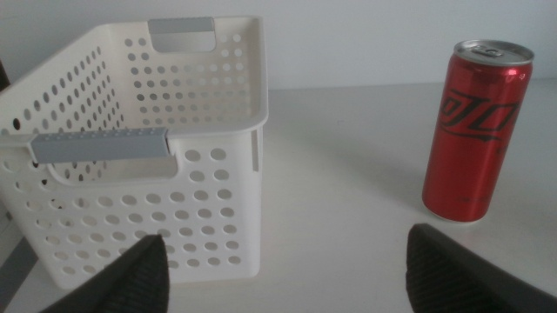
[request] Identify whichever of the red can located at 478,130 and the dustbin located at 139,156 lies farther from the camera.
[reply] The red can, it's more distant.
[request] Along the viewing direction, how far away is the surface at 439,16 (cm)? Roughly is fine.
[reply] About 58cm.
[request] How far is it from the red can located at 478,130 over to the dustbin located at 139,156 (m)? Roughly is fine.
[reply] Somewhere around 0.23m.
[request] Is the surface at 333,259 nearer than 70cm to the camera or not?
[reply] Yep
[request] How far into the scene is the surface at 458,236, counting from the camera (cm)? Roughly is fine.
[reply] It's roughly 34cm from the lens.
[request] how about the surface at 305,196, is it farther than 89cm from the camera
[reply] Nope
